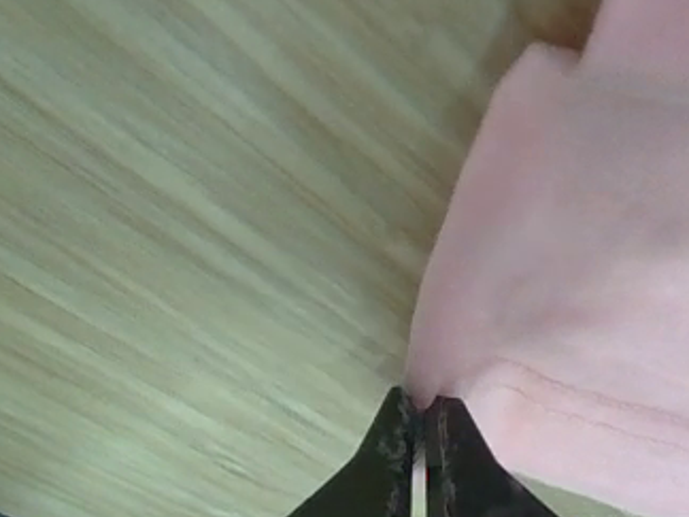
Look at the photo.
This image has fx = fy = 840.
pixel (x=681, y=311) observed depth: 14.7 centimetres
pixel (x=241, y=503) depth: 19.0 centimetres
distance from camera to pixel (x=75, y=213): 14.3 centimetres
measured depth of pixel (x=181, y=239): 14.6 centimetres
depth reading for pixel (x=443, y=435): 12.2 centimetres
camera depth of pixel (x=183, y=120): 13.2 centimetres
